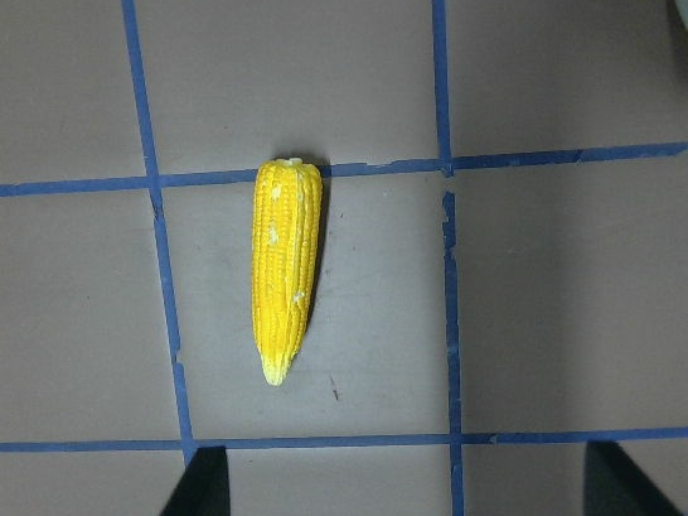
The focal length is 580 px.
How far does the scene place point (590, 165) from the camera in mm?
445

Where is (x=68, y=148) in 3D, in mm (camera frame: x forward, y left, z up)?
(477, 223, 89)

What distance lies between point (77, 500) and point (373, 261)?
359 millimetres

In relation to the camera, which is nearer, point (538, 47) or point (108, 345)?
point (538, 47)

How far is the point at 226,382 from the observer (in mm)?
513

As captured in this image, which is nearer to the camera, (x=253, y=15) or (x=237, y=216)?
(x=253, y=15)

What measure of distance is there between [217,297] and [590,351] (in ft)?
1.026

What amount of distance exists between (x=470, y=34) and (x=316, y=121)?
132 mm

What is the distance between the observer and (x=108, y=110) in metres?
0.467

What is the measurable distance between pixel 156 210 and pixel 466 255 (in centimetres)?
25.6

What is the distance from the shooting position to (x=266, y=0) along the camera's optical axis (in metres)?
0.438

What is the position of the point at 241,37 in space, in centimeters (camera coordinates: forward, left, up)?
(44.6, 7.8, 16.9)

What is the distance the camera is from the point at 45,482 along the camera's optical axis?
550 millimetres

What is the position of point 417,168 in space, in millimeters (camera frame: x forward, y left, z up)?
(457, -58, 70)

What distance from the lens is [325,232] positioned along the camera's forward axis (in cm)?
47.5

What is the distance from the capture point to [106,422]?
53.1 centimetres

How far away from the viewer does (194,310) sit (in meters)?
0.500

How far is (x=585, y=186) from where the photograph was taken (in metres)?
0.448

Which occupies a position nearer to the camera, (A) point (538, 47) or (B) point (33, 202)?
(A) point (538, 47)

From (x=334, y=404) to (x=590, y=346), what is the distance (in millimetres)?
219

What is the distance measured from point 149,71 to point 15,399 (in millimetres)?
317
